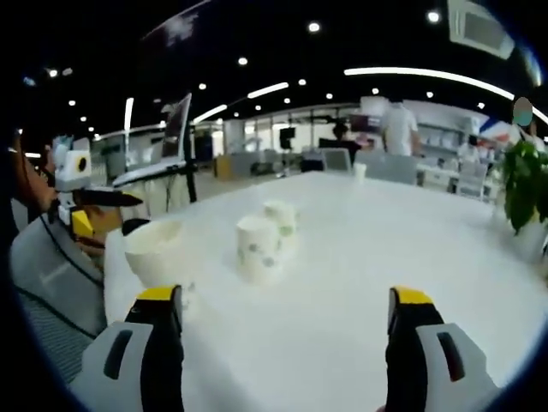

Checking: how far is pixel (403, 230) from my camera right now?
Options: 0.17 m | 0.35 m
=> 0.35 m
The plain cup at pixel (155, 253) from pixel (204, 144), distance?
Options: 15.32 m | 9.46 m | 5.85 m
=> 5.85 m
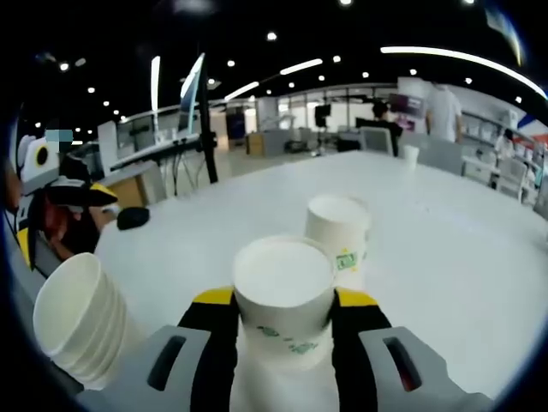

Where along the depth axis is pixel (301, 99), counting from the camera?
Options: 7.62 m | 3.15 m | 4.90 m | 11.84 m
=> 4.90 m
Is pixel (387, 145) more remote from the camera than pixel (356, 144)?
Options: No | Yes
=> No
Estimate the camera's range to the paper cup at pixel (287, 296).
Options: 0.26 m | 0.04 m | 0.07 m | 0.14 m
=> 0.07 m
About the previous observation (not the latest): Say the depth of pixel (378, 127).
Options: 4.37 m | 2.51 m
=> 2.51 m
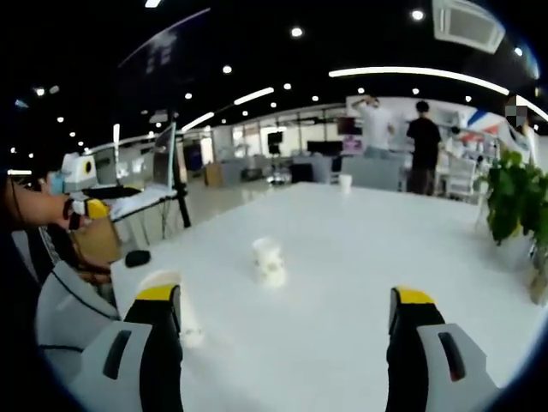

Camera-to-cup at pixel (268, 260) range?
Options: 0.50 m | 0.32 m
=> 0.32 m
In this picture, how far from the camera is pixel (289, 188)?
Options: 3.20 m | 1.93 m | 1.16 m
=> 1.16 m
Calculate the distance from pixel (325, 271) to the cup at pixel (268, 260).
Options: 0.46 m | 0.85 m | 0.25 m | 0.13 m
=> 0.13 m
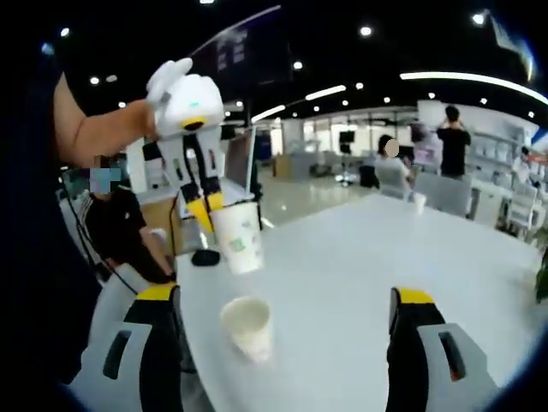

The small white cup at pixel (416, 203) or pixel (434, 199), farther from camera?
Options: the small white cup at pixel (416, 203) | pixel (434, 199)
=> pixel (434, 199)
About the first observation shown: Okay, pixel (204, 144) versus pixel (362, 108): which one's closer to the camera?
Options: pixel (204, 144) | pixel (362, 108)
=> pixel (362, 108)
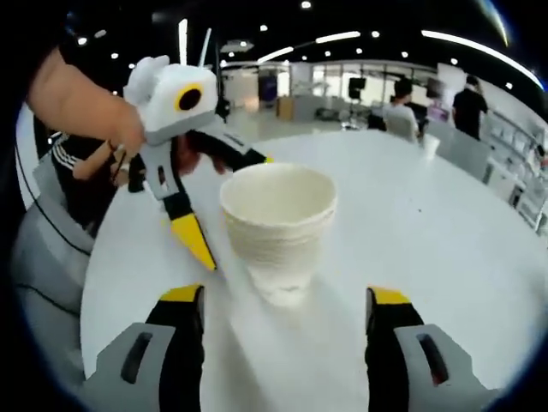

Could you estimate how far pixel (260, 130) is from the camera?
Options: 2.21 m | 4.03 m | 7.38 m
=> 4.03 m
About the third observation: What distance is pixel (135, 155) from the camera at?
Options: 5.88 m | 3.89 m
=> 3.89 m
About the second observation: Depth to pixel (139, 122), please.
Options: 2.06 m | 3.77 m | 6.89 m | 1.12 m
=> 3.77 m
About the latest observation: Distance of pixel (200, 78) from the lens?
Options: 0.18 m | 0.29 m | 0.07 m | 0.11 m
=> 0.11 m
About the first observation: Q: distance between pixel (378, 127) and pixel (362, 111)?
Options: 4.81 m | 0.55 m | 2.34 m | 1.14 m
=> 2.34 m
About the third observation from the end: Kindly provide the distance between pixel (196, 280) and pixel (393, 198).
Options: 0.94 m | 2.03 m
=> 0.94 m
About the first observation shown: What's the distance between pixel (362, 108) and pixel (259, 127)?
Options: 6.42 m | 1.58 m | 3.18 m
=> 3.18 m
